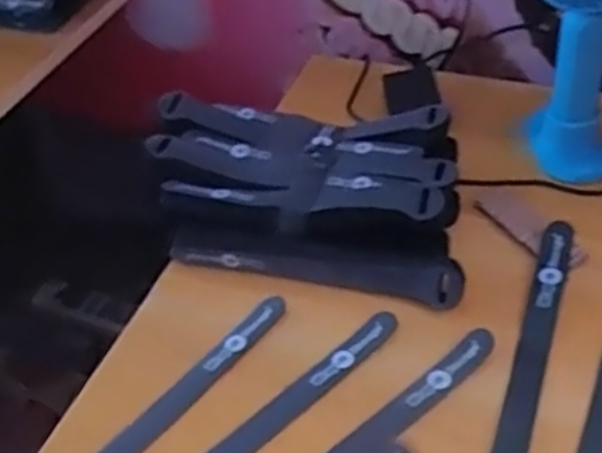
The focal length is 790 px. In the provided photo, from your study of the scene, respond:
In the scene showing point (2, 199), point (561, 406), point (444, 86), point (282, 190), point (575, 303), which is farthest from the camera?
point (2, 199)

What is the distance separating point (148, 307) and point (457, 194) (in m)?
0.232

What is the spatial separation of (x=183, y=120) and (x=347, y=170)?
0.143 meters

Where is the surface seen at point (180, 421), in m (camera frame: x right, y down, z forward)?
(-0.070, 0.114, 0.460)

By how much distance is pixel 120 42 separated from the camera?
1.131 m

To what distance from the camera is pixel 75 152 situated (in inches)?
45.96

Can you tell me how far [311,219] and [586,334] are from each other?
0.192 meters

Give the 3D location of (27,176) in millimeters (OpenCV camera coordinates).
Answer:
(-399, -72, 1163)

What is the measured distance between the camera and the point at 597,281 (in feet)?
1.649

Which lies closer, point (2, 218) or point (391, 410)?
point (391, 410)

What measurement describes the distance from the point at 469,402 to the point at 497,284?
9.3 centimetres

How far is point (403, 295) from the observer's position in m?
0.506

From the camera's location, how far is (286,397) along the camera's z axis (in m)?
0.464

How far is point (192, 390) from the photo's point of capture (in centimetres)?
47.6

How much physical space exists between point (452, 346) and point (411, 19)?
0.363 meters

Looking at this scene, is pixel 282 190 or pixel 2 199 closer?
pixel 282 190

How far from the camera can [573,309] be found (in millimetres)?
489

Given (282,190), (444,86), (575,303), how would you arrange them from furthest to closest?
(444,86) → (282,190) → (575,303)

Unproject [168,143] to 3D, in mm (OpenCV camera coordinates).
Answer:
(-98, -62, 587)

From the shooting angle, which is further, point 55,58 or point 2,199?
point 2,199

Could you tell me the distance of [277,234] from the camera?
540mm

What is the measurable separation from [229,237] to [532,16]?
1.124 ft

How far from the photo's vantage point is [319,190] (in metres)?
0.547
